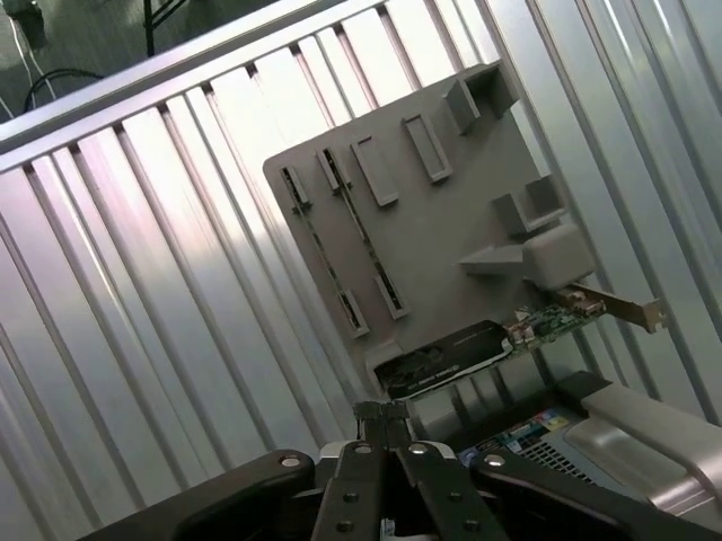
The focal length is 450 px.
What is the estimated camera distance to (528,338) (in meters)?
0.302

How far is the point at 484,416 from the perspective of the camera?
0.375 meters

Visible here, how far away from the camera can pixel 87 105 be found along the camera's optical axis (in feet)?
1.187

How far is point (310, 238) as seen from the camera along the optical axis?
360mm

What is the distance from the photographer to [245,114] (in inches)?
14.44

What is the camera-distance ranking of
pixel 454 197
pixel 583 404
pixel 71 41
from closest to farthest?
pixel 583 404 < pixel 454 197 < pixel 71 41

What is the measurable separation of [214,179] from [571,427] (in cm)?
33.7

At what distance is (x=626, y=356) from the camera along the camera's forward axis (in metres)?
0.382

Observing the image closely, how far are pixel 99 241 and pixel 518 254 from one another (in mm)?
326

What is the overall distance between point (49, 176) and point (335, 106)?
0.243 meters

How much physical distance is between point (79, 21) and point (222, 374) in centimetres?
131.4

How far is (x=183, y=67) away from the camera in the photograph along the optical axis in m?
0.364

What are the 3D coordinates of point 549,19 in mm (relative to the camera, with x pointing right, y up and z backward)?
(162, 219, -374)

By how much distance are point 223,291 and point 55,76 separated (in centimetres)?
123.1

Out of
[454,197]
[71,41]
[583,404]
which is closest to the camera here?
[583,404]

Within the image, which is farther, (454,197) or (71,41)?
(71,41)

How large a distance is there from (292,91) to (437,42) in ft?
0.420

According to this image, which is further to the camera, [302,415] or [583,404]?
[302,415]

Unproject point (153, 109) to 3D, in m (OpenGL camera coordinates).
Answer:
(-0.170, 0.138, -0.365)

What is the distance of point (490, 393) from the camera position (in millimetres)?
379

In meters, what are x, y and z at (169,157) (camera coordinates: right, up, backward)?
(-0.157, 0.098, -0.365)

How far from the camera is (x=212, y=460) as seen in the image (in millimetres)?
370

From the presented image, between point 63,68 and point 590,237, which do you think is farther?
point 63,68
